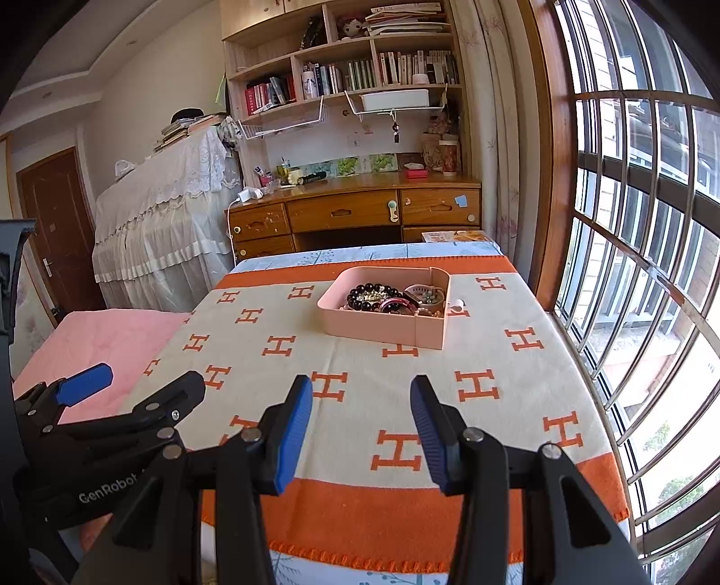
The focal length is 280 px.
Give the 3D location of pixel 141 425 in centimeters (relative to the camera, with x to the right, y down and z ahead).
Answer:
(-8.8, 4.6, 7.7)

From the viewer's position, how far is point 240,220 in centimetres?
118.5

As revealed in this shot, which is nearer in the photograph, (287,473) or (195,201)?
(287,473)

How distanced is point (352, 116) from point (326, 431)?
1.601 metres

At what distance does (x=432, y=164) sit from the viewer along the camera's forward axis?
4.132 ft

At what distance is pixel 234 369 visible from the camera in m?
0.357

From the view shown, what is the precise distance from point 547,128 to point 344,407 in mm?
927

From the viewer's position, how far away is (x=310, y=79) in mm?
1005

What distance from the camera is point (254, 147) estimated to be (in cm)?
131.3

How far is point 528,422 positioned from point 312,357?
0.276m

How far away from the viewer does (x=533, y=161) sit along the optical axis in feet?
2.331

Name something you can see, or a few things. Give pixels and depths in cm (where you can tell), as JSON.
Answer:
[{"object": "watch", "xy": [423, 290], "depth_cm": 43.8}, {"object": "pink tray", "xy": [373, 327], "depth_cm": 35.7}, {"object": "barred window", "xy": [630, 269]}, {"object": "black bead bracelet", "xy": [373, 290]}, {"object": "dark red bangle", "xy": [396, 306]}]

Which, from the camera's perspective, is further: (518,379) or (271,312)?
(271,312)

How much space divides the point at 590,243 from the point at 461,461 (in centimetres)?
86.7

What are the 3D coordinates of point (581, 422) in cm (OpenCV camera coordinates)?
(23.6, 12.0, 20.5)

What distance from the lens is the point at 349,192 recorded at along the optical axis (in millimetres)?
1058

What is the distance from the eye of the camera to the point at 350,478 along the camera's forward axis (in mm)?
217

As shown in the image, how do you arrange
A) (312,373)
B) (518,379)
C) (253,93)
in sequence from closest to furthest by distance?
1. (518,379)
2. (312,373)
3. (253,93)
